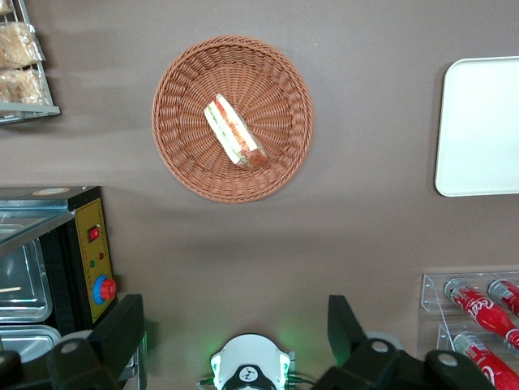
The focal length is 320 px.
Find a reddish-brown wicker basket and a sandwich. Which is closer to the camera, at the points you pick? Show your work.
Reddish-brown wicker basket: pixel (186, 82), depth: about 58.3 cm
Sandwich: pixel (233, 132), depth: about 52.9 cm
Comparison: 52.9 < 58.3
Answer: sandwich
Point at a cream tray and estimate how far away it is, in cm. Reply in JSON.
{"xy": [479, 123], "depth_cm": 61.8}
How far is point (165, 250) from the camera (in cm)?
68.8
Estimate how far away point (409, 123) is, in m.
0.620
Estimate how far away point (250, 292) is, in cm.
71.2
